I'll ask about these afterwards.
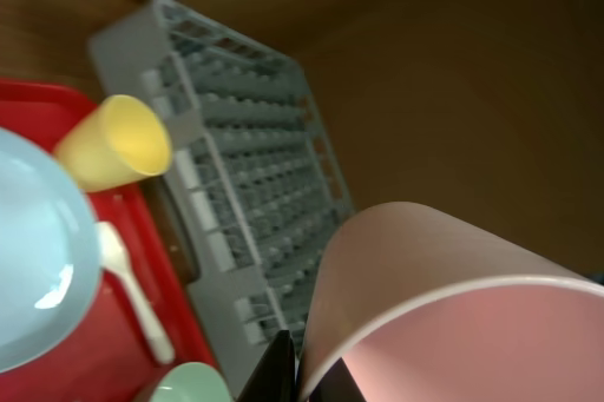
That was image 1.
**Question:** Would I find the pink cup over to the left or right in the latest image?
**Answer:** right

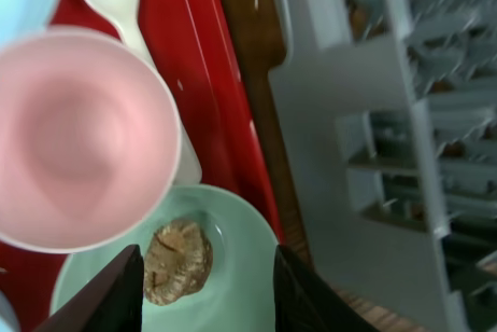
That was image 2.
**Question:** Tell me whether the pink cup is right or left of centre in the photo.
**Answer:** left

